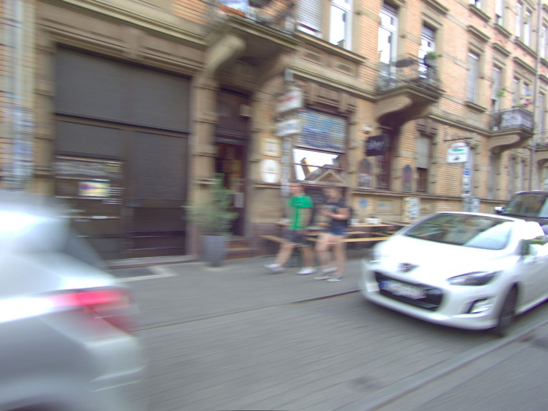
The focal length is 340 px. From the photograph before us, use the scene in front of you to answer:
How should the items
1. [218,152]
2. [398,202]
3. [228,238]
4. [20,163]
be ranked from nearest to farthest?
[20,163] → [228,238] → [218,152] → [398,202]

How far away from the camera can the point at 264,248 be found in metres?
7.85

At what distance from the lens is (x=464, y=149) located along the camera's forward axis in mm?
12474

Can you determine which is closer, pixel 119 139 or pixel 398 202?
pixel 119 139

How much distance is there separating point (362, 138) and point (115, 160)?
692cm

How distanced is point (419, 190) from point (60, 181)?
11.4m

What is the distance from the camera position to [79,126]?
5.72m

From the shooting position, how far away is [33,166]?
507 centimetres

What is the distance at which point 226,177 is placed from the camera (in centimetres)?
873

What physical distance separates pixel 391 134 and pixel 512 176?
399 inches

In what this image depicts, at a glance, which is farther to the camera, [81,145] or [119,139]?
[119,139]

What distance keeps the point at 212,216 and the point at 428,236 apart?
372 centimetres

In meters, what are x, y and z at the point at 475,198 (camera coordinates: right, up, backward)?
(7.38, 0.26, -12.86)

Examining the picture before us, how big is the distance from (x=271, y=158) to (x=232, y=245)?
2.24m

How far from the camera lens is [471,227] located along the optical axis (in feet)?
22.1

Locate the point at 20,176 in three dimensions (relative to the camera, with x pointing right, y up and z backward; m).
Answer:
(-3.94, 0.43, -5.02)

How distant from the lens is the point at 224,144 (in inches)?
349

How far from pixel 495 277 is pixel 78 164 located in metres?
6.41

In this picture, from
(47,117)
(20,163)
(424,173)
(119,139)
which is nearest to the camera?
(20,163)

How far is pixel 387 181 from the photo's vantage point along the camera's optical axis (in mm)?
11327

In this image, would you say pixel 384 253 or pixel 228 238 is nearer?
pixel 384 253

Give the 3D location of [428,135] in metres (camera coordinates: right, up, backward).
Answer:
(5.63, 2.44, -12.68)

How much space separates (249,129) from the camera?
7.80 meters
